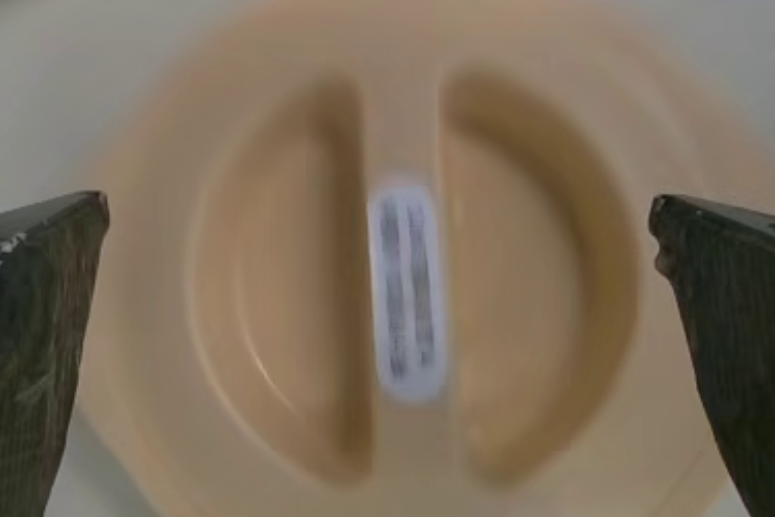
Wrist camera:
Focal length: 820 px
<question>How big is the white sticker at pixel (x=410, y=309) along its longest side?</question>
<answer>40 mm</answer>
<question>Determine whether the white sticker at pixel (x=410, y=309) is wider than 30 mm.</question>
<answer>Nope</answer>
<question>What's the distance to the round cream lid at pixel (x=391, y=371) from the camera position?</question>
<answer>143 mm</answer>
